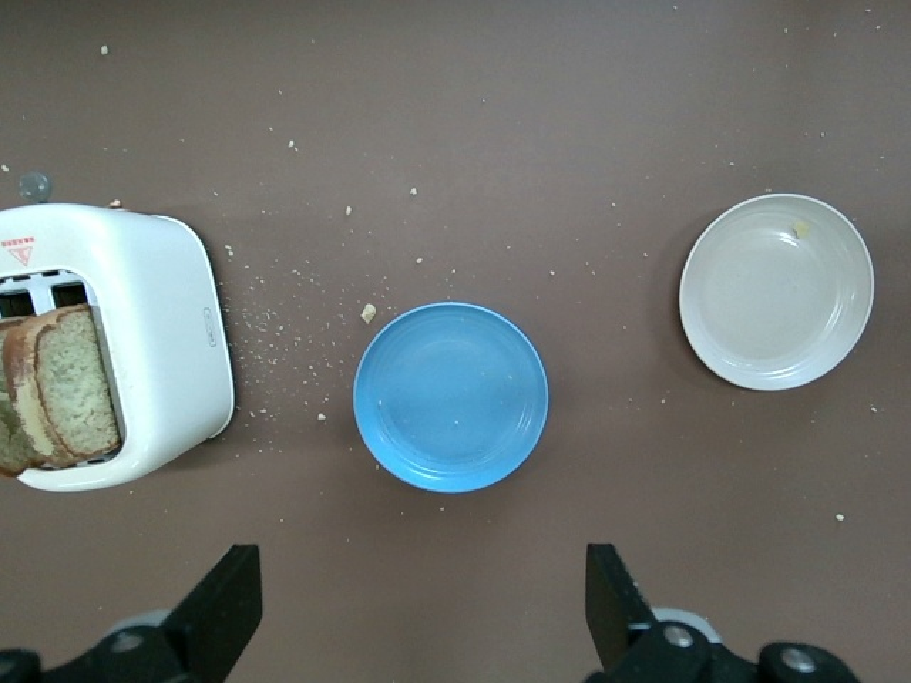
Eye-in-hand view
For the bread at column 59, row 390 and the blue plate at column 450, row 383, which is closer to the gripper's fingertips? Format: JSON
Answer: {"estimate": "bread"}
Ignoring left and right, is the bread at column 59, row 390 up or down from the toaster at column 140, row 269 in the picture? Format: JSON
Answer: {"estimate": "down"}
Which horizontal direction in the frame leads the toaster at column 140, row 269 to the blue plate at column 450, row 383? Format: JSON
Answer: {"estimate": "right"}
